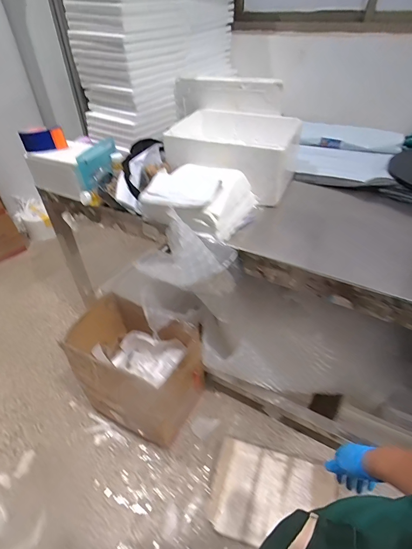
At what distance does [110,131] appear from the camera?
4.331ft

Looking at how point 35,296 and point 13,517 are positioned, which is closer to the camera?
point 13,517

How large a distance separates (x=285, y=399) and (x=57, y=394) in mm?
1003

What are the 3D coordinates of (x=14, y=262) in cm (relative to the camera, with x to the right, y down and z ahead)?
(-122.8, -7.4, 207.1)

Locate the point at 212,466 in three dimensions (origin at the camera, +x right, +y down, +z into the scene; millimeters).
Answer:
(24, 739, 1247)

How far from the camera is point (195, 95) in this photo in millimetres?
1280

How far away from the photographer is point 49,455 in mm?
1281

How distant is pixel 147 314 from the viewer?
3.932ft

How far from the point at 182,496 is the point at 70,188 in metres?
1.17

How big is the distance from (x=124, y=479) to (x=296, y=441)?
68.6 centimetres

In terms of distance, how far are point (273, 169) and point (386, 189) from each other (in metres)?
0.48

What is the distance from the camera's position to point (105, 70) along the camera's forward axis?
1.16m

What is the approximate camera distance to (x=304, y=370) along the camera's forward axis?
1203 millimetres

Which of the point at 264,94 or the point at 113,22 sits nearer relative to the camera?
the point at 113,22

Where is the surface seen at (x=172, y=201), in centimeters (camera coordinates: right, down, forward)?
(-9.1, -20.0, 89.0)

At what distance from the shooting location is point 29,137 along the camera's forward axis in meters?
1.10

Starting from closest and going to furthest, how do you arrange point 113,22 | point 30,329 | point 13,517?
1. point 113,22
2. point 13,517
3. point 30,329

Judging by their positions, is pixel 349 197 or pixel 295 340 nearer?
pixel 295 340

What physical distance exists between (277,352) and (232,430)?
1.349 ft

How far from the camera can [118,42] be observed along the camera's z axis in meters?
1.06

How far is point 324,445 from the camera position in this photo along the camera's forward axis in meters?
1.29

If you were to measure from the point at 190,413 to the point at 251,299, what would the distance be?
0.60 m

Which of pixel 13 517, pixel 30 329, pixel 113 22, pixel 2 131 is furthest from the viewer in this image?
pixel 2 131
